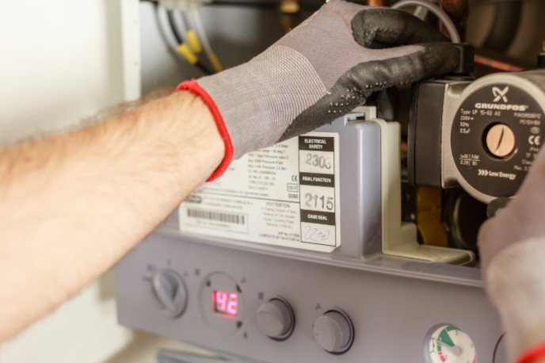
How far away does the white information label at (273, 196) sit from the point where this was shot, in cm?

That's 65.5 cm.

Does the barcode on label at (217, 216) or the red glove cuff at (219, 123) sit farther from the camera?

The barcode on label lies farther out.

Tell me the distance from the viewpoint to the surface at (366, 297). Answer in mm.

I'd say 616 mm.

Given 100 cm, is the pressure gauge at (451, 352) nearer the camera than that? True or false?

true

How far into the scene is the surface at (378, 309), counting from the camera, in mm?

Roughly 612 mm from the viewpoint.

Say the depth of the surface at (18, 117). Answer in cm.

Somewhere near 68.0 cm.

